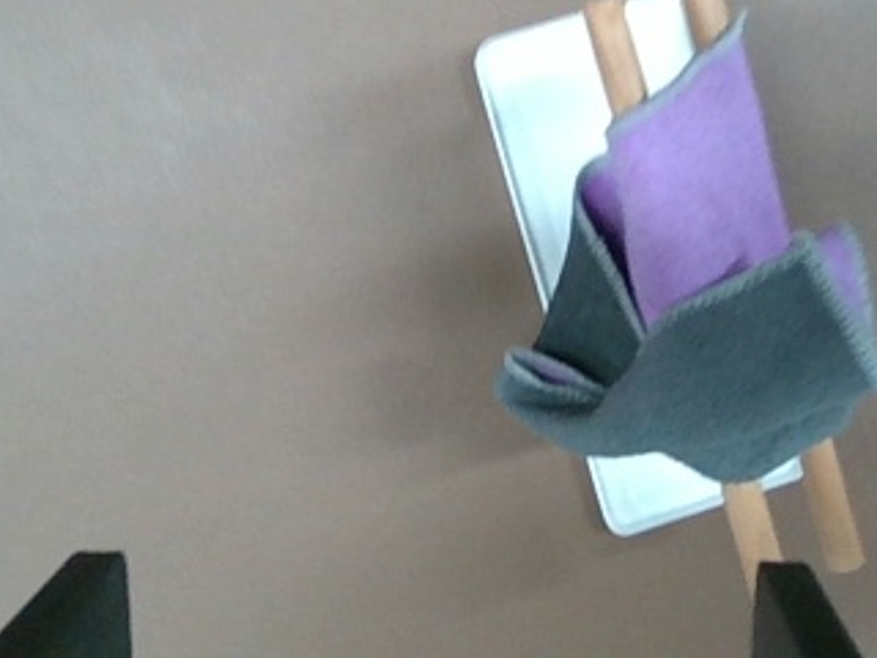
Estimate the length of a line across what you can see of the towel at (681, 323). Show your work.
True size ≈ 12.7 cm
Edge pixels: (597, 160), (759, 475)
Size in the image = √((759 - 597)² + (475 - 160)²) = 354 px
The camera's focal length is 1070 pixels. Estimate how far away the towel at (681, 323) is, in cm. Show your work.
Depth = focal length × true size / size in the image = 1070 × 12.7 / 354 = 38.4 cm
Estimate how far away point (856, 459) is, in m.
0.525
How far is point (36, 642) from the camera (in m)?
0.123
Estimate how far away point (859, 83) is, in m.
0.506
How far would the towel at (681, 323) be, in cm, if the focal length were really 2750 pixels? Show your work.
Depth = focal length × true size / size in the image = 2750 × 12.7 / 354 = 98.7 cm
